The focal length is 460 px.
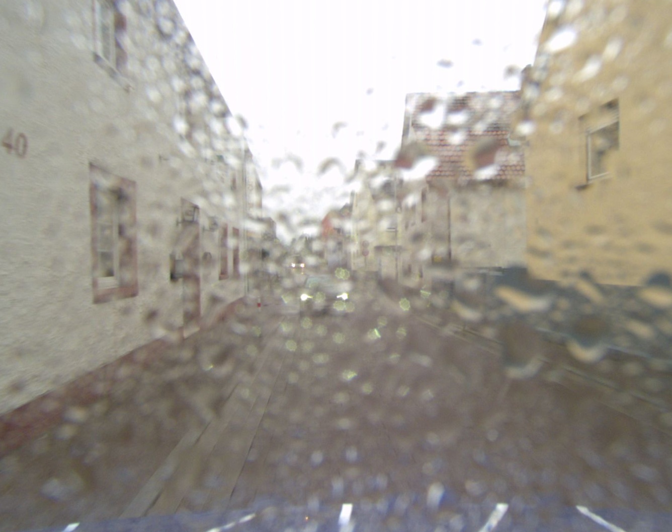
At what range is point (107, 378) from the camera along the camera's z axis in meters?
5.67

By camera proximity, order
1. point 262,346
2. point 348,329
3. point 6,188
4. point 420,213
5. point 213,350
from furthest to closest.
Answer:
point 420,213 → point 348,329 → point 262,346 → point 213,350 → point 6,188

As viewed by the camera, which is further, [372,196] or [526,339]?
[372,196]

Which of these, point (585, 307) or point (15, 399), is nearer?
point (15, 399)

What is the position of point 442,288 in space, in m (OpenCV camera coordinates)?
(4.11, 0.91, 17.51)

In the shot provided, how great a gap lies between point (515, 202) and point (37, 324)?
1756cm

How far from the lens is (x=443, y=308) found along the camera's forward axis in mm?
17432

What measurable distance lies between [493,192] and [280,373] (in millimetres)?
13889

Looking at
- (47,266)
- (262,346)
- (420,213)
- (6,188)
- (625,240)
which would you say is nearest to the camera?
(6,188)

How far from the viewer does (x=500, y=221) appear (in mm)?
18459

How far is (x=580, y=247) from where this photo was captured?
7745mm

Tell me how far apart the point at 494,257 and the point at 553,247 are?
1008 centimetres

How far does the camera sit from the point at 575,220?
785cm

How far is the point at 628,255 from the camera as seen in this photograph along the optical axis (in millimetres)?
6604

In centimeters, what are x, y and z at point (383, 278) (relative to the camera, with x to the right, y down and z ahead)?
(385, 109, 3717)

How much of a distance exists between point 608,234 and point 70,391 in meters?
7.56

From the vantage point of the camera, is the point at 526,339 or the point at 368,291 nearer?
the point at 526,339

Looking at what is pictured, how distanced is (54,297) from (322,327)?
9.39m

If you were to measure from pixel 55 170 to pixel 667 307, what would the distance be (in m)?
7.42

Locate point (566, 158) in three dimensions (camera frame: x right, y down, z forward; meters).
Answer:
(4.11, -1.89, 8.08)

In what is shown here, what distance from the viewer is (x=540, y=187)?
9.03 meters

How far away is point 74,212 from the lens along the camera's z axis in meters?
5.01

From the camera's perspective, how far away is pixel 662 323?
601cm
